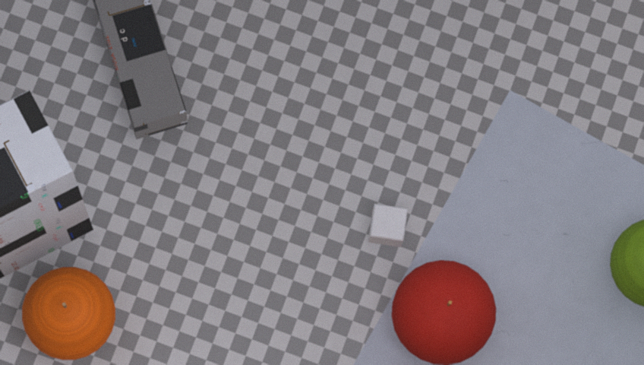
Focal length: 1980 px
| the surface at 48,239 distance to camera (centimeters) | 146 |
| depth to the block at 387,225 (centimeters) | 149 |
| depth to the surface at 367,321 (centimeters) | 150 |
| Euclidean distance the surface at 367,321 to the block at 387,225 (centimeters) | 7 |
